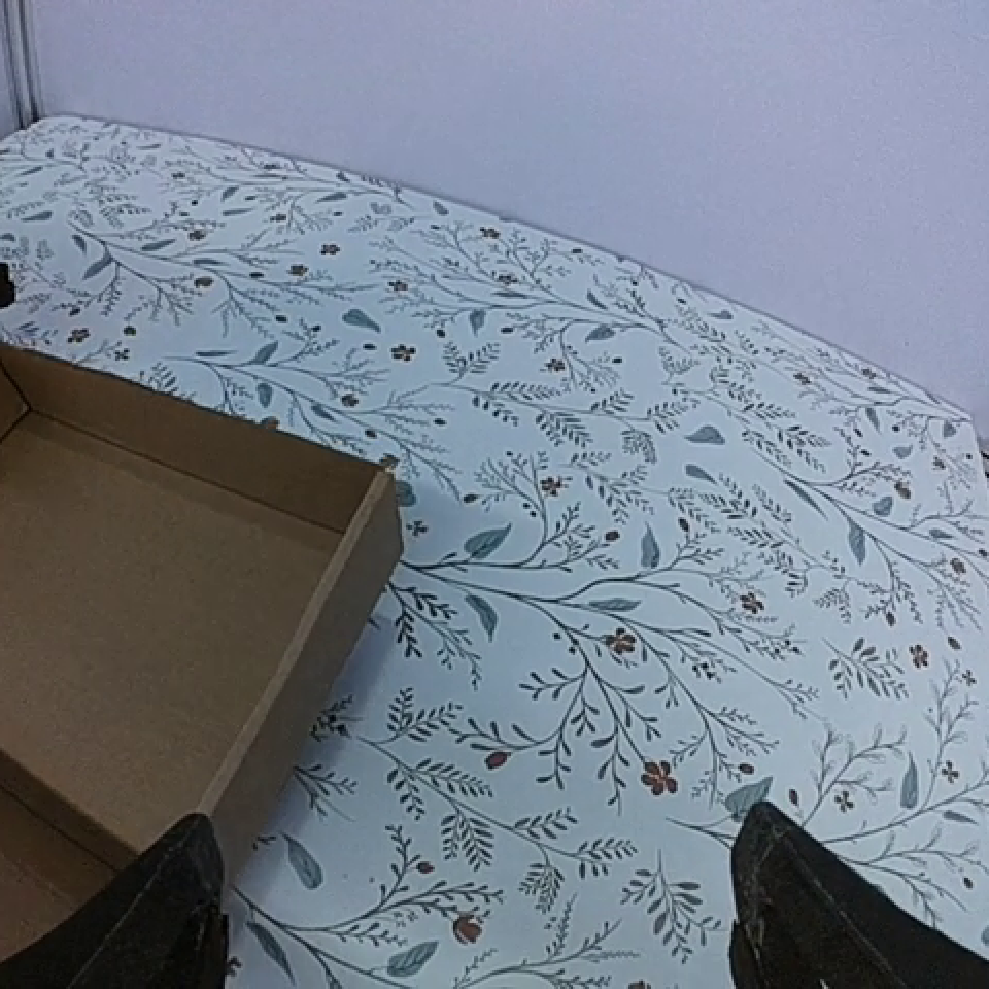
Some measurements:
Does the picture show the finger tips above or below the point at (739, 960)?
above
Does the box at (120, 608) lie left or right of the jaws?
left
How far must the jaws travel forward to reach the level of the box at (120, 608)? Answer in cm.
19.1 centimeters
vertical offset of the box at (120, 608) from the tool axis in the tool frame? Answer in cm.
9.1 centimeters down
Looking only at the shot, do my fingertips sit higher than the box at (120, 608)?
no
